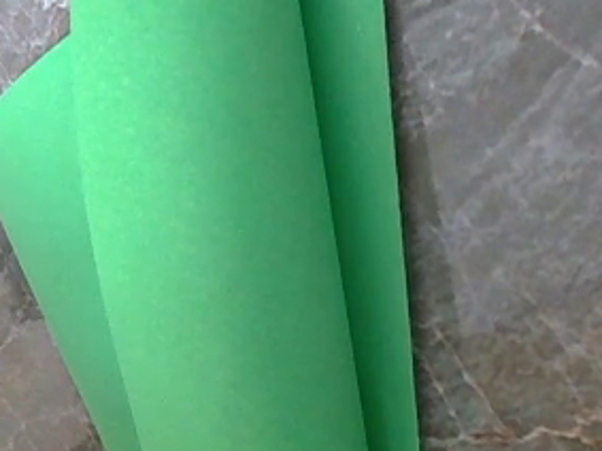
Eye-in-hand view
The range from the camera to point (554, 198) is 75 mm.
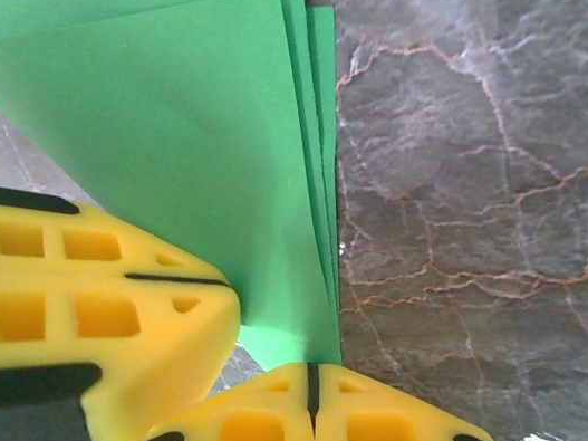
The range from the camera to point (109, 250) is 91 mm.
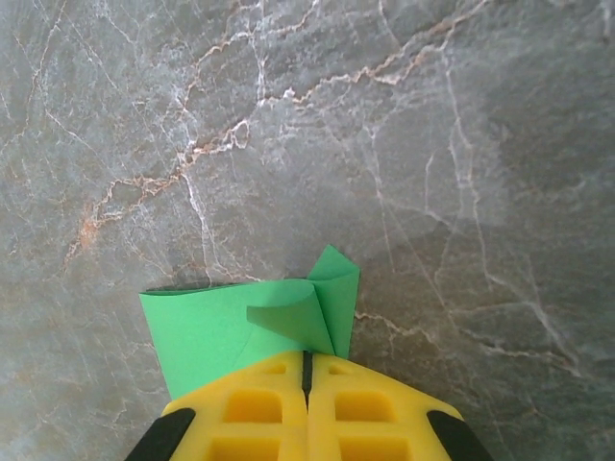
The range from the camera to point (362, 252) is 80 mm.
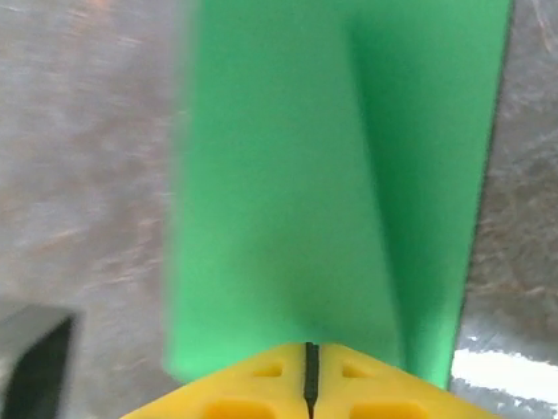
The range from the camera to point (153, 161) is 153 mm.
